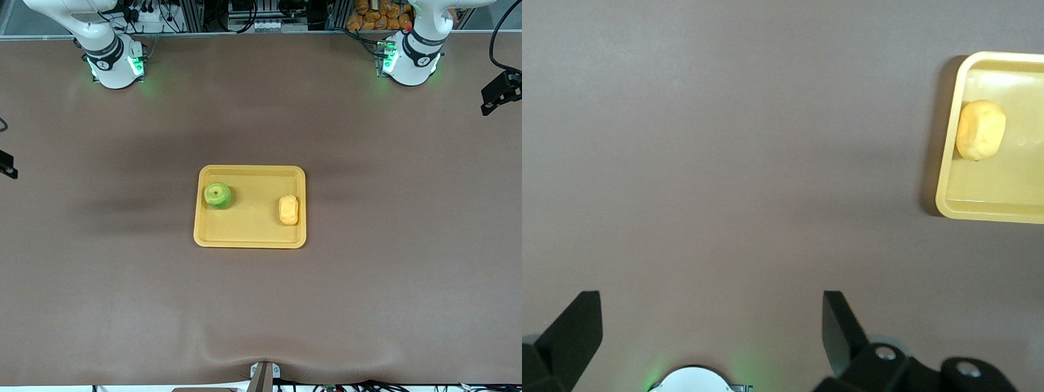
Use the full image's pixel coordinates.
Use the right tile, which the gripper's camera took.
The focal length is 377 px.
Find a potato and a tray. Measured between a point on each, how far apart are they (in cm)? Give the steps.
Potato: pixel (981, 129), depth ≈ 56.4 cm
Tray: pixel (995, 204), depth ≈ 62.9 cm
Difference across the image ≈ 13.6 cm
Depth difference = 62.9 − 56.4 = 6.5 cm
Straight-line distance = √(difference across the image² + depth difference²) = √(13.6² + 6.5²) = 15.1 cm
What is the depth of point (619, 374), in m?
0.725
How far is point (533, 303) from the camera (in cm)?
70.2
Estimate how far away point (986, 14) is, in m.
0.570
